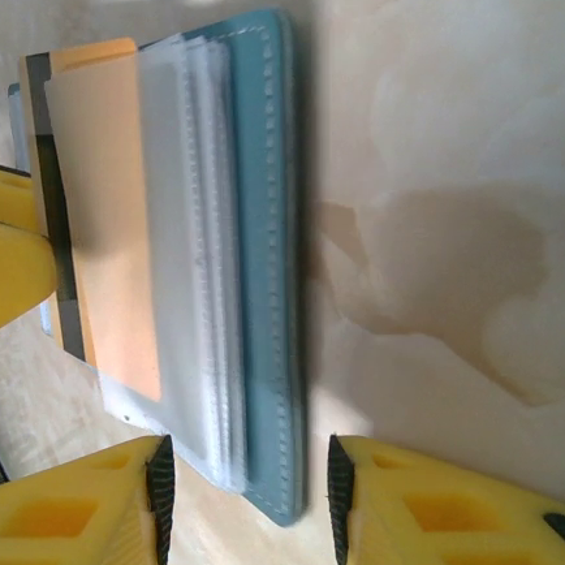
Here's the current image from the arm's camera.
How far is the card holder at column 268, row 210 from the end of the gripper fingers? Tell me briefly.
4.6 cm, roughly.
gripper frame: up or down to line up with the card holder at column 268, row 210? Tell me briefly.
You'd move up.
